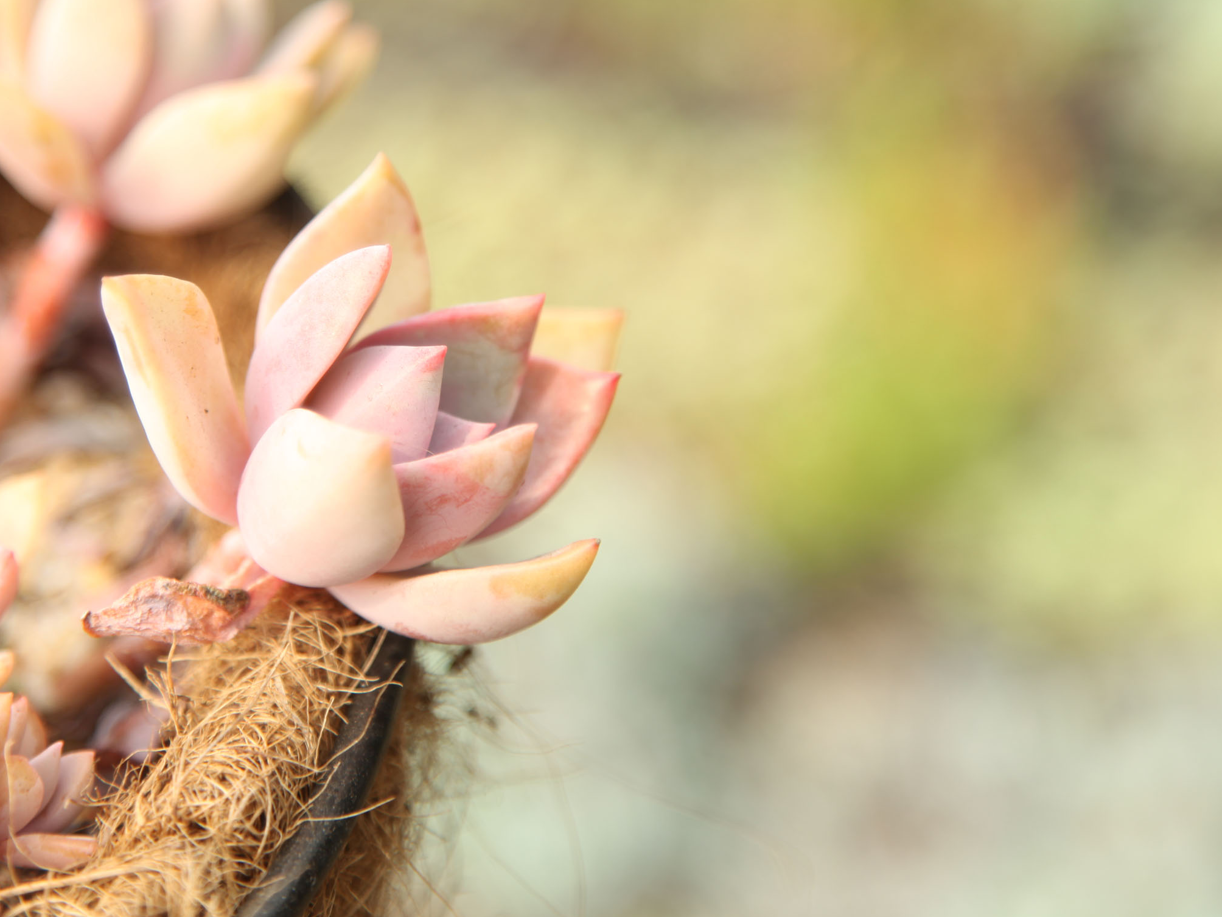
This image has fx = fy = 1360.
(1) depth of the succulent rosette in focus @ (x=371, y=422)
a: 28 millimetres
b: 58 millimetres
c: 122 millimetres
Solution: c
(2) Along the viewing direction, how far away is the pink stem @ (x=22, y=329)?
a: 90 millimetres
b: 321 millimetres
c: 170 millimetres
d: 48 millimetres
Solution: c
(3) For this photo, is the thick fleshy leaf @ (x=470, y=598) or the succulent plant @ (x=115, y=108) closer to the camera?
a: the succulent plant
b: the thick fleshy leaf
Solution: b
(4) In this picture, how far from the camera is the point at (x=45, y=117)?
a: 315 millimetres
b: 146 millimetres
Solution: b
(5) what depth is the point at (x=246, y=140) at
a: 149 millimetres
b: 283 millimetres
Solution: a
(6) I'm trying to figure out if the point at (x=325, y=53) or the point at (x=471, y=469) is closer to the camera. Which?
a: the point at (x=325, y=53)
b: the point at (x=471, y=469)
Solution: b
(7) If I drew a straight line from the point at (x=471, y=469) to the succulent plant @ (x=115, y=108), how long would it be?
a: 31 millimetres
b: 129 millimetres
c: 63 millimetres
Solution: c
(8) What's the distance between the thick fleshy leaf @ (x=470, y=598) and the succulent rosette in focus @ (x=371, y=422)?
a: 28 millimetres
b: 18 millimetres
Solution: b
